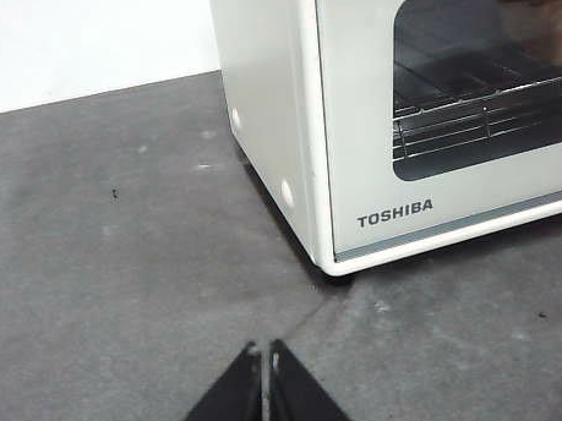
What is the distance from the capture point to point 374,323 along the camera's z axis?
28.9 centimetres

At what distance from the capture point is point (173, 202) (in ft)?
1.378

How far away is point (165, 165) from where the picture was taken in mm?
476

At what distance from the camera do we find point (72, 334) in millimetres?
304

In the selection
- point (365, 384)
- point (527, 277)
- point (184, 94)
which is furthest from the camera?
point (184, 94)

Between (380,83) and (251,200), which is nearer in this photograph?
(380,83)

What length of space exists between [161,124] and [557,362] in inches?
16.49

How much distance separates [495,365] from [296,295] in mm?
108

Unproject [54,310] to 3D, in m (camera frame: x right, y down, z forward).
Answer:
(-0.134, 0.059, 0.325)

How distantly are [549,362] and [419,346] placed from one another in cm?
5.7

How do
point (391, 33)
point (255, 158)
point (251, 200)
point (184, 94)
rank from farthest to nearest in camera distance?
point (184, 94)
point (251, 200)
point (255, 158)
point (391, 33)

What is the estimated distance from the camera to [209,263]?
34.9 centimetres

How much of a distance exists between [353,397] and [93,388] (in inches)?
4.97

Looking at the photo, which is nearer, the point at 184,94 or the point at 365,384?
the point at 365,384

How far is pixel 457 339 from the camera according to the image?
27.4cm

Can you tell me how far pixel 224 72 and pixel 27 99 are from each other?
338 mm

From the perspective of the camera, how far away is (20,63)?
0.616 meters

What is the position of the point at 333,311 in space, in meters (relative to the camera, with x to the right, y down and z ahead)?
(0.028, 0.055, 0.299)

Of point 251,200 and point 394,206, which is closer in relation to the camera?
point 394,206

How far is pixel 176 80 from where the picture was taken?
26.44 inches

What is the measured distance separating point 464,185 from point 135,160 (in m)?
0.302

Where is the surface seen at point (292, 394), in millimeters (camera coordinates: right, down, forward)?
(2, 31, 91)

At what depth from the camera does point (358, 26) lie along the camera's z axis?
0.228 m
